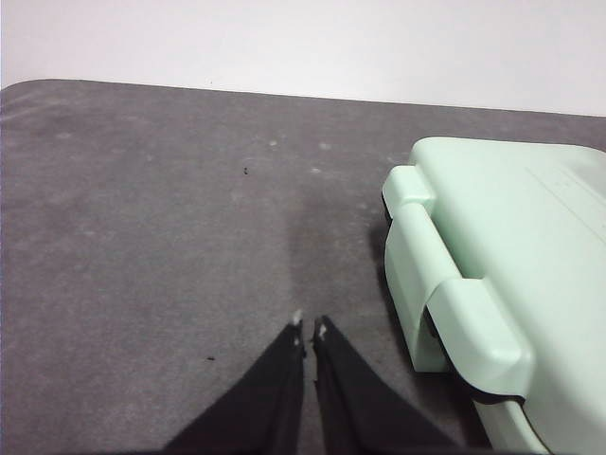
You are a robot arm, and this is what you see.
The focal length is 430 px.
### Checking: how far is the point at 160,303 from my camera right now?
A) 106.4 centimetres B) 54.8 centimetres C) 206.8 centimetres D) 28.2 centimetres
D) 28.2 centimetres

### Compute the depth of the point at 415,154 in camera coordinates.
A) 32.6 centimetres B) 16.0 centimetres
A) 32.6 centimetres

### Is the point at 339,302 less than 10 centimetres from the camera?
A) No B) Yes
A) No

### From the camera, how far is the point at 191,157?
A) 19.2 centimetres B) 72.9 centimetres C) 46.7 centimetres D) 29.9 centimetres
C) 46.7 centimetres

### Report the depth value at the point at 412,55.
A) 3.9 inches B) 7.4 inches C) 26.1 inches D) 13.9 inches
C) 26.1 inches

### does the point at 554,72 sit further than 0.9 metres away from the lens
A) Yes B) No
B) No

